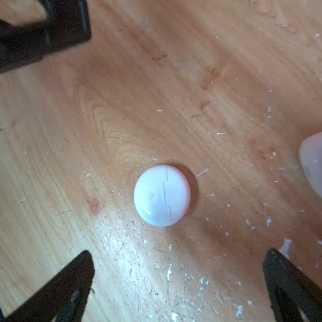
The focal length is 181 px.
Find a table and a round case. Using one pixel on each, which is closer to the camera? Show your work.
Table: pixel (207, 70), depth: about 19.4 cm
Round case: pixel (161, 195), depth: about 15.2 cm
Depths: 15.2 < 19.4
Closer to the camera: round case
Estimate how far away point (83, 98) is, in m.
0.200
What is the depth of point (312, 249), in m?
0.153
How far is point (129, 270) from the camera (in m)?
0.162
